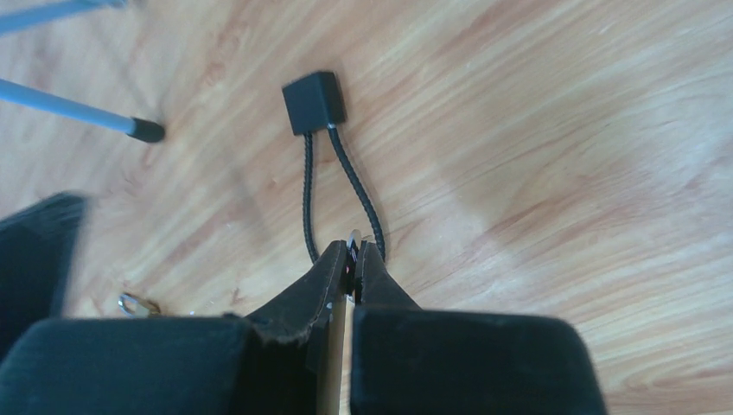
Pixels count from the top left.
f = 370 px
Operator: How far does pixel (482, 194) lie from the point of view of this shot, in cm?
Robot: 19.2 cm.
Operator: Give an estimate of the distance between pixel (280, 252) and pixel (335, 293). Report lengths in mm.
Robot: 195 mm.
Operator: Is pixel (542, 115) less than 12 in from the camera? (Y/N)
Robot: Y.
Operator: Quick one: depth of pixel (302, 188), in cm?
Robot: 25.5 cm.
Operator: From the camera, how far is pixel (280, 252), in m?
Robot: 0.277 m.
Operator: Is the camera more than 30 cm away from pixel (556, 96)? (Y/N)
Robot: N.
